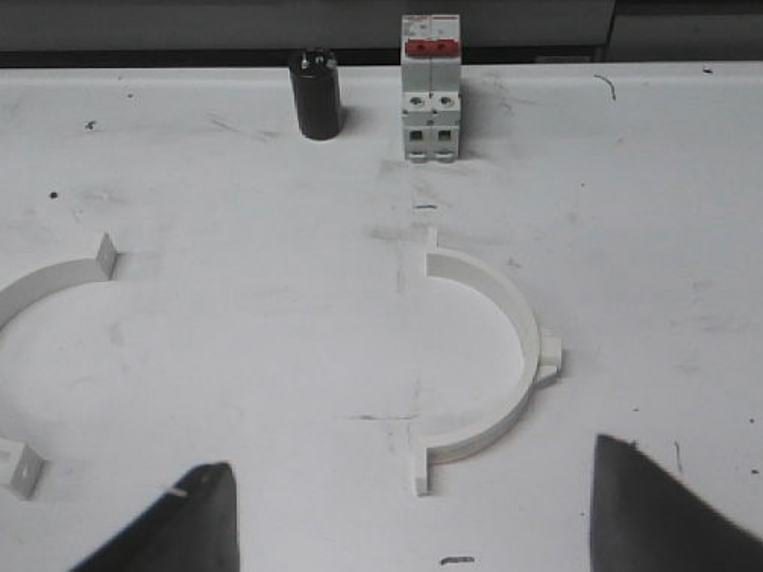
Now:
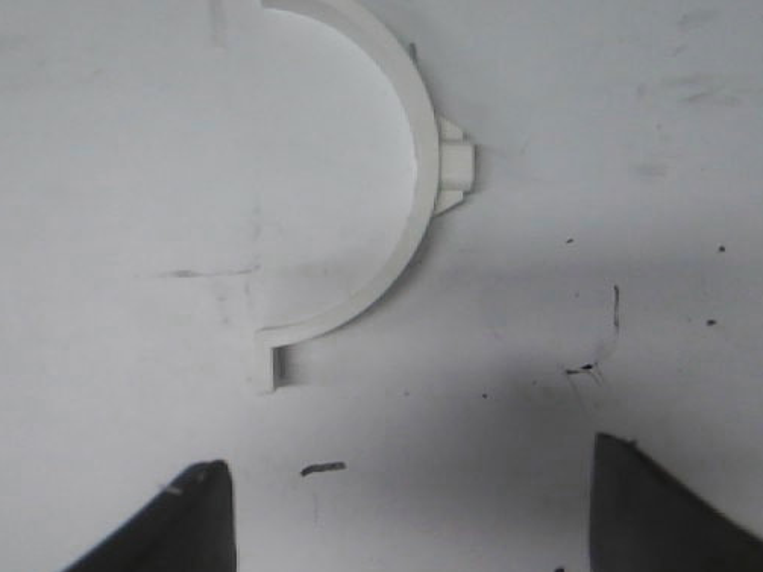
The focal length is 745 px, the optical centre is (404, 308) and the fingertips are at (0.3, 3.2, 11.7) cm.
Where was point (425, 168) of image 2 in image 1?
[529, 360]
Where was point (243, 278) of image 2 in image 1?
[406, 422]
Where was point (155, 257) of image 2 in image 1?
[348, 406]
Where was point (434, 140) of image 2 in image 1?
[536, 335]
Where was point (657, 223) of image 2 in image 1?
[699, 401]
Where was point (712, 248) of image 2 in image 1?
[744, 420]
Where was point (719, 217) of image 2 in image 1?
[745, 401]
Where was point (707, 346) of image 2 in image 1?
[756, 489]
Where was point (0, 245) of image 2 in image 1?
[252, 395]
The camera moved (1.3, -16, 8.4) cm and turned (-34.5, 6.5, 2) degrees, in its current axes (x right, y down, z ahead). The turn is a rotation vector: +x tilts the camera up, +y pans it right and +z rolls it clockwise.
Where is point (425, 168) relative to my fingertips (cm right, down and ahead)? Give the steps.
In image 1: (529, 360)
Lens distortion: small
Without the rotation = (529, 360) rotated by (34.5, -6.5, -2) degrees = (447, -133)
Parallax in y = -133 - 168 = -301 px
Pixels from centre = -133 - 308 = -441 px
Depth = (focal length * move down - pixels from centre * move ahead) / parallax = (745 * (-16) - (-441) * 8.4) / (-301) = (-11920 - (-3704.4)) / (-301) = -8215.6 / (-301) = 27.3 cm
Right of the camera = (x - centre x) * depth / focal length = (425 - 404) * 27.3 / 745 = 0.8 cm
Down from the camera = (y - centre y) * depth / focal length = (168 - 308) * 27.3 / 745 = -5.1 cm
Offset = (right, down, depth) - fingertips = (0.8, -5.1, 27.3) - (0.3, 3.2, 11.7) = (0.5, -8.3, 15.6) cm
Between the fingers? no
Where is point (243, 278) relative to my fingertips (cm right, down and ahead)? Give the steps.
In image 1: (406, 422)
Lens distortion: small
Without the rotation = (406, 422) rotated by (34.5, -6.5, -2) degrees = (310, -52)
Parallax in y = -52 - 278 = -330 px
Pixels from centre = -52 - 308 = -360 px
Depth = (focal length * move down - pixels from centre * move ahead) / parallax = (745 * (-16) - (-360) * 8.4) / (-330) = (-11920 - (-3024)) / (-330) = -8896 / (-330) = 27.0 cm
Right of the camera = (x - centre x) * depth / focal length = (243 - 404) * 27.0 / 745 = -5.8 cm
Down from the camera = (y - centre y) * depth / focal length = (278 - 308) * 27.0 / 745 = -1.1 cm
Offset = (right, down, depth) - fingertips = (-5.8, -1.1, 27.0) - (0.3, 3.2, 11.7) = (-6.1, -4.3, 15.3) cm
Between the fingers? no
